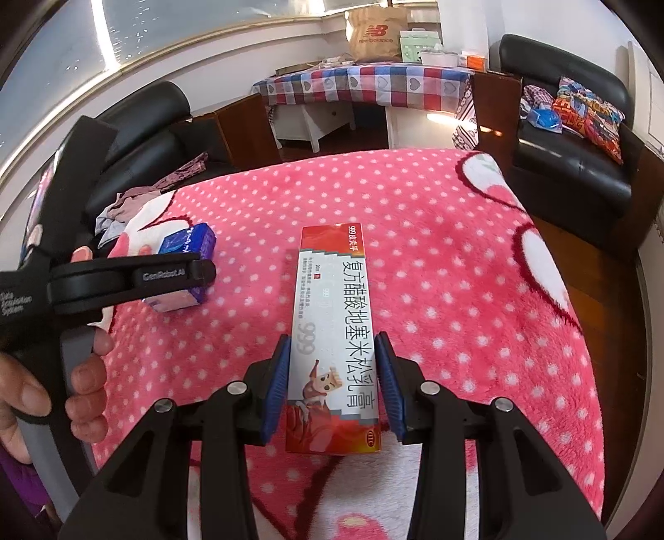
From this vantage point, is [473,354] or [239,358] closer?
[473,354]

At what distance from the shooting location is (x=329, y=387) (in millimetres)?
102

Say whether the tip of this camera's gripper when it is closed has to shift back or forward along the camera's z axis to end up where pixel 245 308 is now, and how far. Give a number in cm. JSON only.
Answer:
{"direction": "forward", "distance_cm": 5.3}

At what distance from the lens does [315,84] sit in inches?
41.49

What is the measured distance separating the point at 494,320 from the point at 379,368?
8.9cm

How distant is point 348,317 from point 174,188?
0.830 meters

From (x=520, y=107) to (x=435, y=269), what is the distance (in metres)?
0.922

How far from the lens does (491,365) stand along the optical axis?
0.396ft

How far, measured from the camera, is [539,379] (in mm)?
102

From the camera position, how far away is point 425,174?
23.1 centimetres

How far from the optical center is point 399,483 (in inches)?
3.64

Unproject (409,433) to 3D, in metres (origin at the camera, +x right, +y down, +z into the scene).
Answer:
(0.022, 0.047, 0.062)

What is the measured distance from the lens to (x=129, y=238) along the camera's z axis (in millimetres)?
281

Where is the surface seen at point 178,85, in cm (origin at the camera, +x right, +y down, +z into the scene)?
(-83.9, -102.5, 91.0)

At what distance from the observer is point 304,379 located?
4.17 inches

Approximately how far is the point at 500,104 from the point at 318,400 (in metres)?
1.012

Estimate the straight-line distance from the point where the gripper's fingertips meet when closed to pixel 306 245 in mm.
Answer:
64

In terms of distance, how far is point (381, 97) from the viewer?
36.55 inches

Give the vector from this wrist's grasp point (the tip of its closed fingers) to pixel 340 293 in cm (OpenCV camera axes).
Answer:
(0.3, -2.6, 0.4)

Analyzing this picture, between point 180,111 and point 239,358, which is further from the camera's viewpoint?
point 180,111

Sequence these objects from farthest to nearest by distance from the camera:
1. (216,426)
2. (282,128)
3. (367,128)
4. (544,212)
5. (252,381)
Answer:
(367,128) > (282,128) > (544,212) > (252,381) > (216,426)

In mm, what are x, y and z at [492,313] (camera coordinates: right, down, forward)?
(103, 26, 140)

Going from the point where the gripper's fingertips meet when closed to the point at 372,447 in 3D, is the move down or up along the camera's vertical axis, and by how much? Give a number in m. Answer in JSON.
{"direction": "down", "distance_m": 0.032}

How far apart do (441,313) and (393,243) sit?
6.9 cm

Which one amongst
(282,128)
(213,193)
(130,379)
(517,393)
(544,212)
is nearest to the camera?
(517,393)

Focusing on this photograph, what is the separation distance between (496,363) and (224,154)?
861 millimetres
